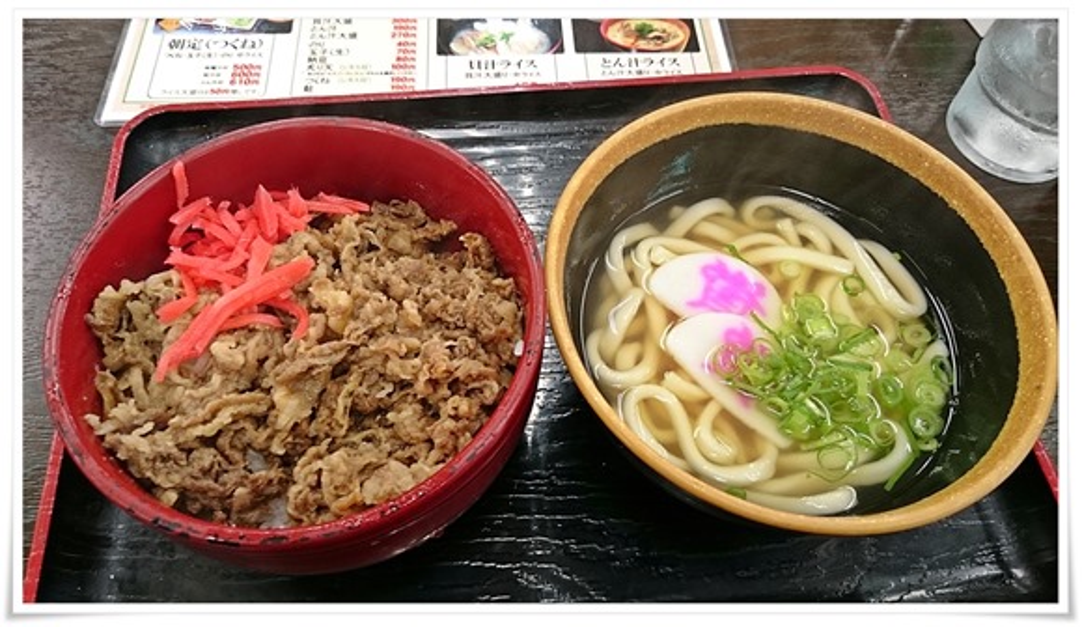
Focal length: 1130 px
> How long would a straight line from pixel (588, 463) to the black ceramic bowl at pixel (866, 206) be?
about 13.7 cm
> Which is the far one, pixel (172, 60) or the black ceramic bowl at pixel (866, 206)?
pixel (172, 60)
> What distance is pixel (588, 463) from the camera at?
about 38.2 cm
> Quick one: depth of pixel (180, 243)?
about 38.1 cm
